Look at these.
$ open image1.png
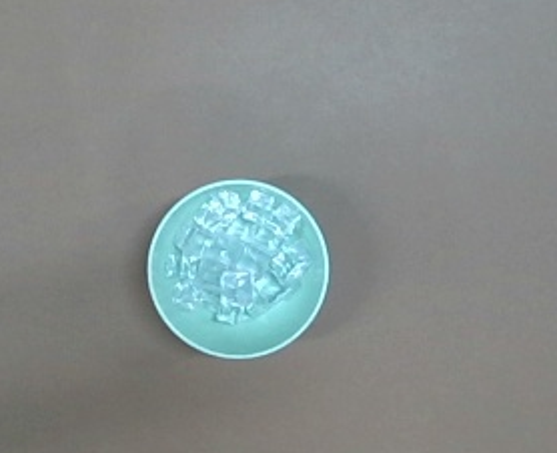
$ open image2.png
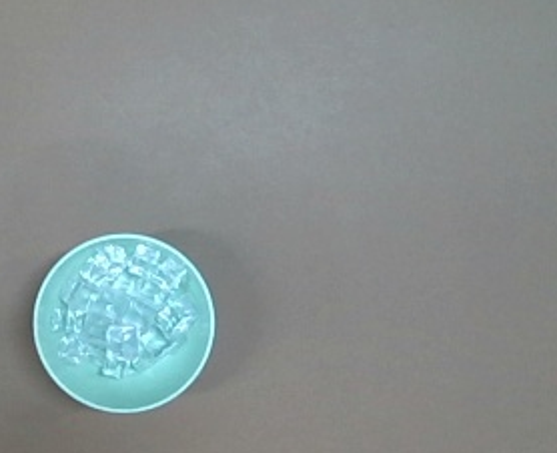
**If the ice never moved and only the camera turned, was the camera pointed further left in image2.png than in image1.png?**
no

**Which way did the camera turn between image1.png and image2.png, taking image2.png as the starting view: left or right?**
left

